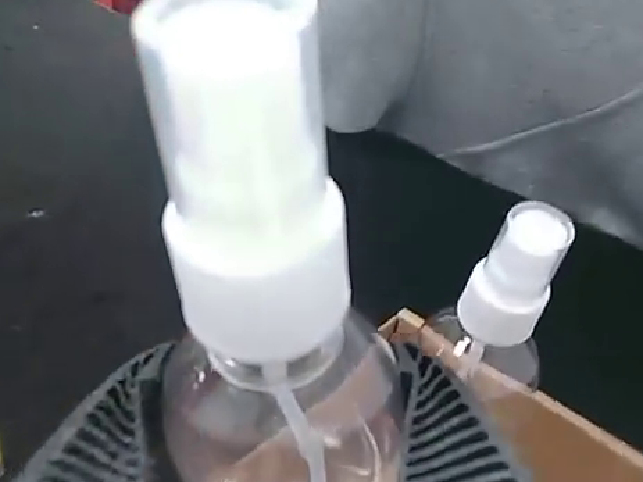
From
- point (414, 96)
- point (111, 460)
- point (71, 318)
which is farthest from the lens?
point (414, 96)

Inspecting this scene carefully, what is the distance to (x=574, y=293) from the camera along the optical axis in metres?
0.344

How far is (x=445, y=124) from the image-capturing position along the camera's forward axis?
41.2 centimetres

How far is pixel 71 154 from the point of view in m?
0.403

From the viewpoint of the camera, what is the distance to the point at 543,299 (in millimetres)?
186

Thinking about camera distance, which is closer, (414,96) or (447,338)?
(447,338)

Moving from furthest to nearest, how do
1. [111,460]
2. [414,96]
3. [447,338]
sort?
[414,96] → [447,338] → [111,460]

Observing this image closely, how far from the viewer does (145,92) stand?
466mm

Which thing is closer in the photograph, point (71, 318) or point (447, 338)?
point (447, 338)

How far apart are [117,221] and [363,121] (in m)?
0.175

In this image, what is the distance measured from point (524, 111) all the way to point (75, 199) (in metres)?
0.266

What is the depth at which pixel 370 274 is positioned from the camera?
0.338m

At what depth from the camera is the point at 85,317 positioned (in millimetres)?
298

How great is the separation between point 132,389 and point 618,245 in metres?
0.341

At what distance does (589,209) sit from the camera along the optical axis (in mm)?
385

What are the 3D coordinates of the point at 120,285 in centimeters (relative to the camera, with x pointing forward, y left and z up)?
(31.6, 10.2, -2.2)

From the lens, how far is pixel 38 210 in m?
0.361

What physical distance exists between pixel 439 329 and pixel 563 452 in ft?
0.220

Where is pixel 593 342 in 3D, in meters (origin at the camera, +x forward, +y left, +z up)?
(0.319, -0.136, -0.051)

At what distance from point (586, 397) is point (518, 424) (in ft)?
0.244

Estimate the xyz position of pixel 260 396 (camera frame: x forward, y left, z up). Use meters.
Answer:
(0.099, 0.010, -0.025)

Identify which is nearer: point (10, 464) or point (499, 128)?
point (10, 464)
